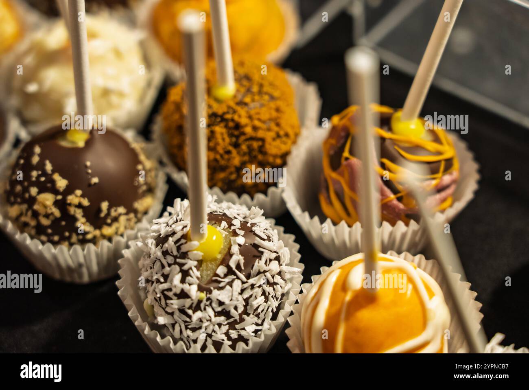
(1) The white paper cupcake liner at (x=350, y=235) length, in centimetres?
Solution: around 5.8 cm
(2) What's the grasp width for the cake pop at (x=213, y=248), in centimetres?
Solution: Approximately 3.7 cm.
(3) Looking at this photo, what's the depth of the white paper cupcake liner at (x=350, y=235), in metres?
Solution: The camera is 0.282 m from the white paper cupcake liner at (x=350, y=235).
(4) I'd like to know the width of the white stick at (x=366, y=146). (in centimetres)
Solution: Something like 0.5 cm.
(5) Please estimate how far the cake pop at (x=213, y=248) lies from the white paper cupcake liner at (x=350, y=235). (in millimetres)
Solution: It comes to 55 mm.
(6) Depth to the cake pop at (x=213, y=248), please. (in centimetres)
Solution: Its depth is about 24.5 cm.
